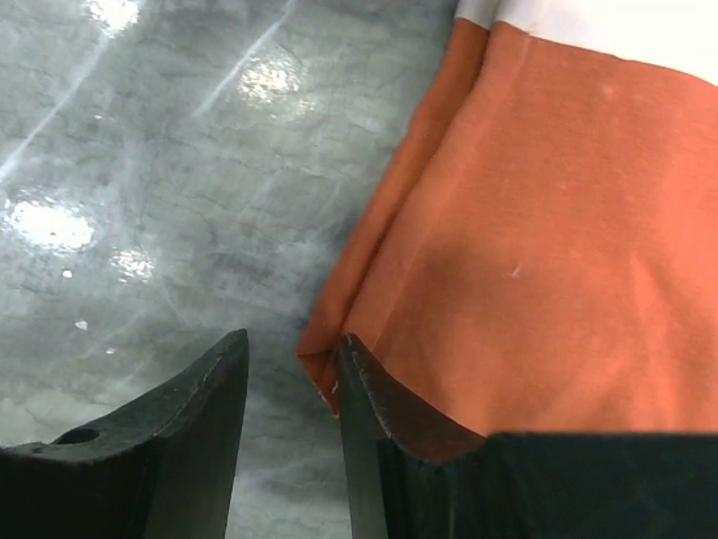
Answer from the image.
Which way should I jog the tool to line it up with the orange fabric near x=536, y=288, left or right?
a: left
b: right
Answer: b: right
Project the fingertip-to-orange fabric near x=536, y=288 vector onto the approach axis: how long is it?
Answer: 1.2 cm
